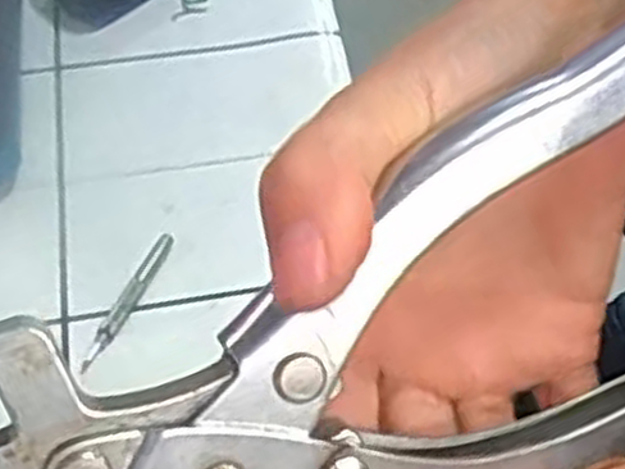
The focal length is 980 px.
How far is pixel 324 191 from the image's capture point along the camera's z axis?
16.8cm

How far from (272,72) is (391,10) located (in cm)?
121.5

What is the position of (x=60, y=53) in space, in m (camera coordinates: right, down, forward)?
(-0.091, -0.066, 0.377)

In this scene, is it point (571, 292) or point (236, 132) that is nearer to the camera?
point (571, 292)

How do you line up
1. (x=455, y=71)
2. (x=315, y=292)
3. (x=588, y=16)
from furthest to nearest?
1. (x=588, y=16)
2. (x=455, y=71)
3. (x=315, y=292)

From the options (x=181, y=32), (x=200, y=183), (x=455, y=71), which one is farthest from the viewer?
(x=181, y=32)

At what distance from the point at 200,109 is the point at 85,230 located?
6.5 centimetres

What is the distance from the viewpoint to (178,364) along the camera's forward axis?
0.990ft

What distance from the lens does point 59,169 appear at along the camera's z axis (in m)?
0.343

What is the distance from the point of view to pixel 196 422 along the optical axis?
0.175 metres

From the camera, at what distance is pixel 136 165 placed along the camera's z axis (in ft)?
1.132

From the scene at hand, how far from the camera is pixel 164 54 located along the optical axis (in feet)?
1.239

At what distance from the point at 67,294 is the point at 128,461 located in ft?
0.482

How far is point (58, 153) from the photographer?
0.347m

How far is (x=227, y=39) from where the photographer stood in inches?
15.06

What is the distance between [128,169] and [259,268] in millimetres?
63

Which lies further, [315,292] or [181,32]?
[181,32]

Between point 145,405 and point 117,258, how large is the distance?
0.149 m

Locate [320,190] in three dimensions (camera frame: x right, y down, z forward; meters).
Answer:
(0.002, -0.007, 0.168)

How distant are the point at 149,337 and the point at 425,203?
0.144m

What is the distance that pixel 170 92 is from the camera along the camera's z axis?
1.202ft

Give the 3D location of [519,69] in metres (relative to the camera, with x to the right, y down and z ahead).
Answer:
(0.043, -0.034, 0.203)
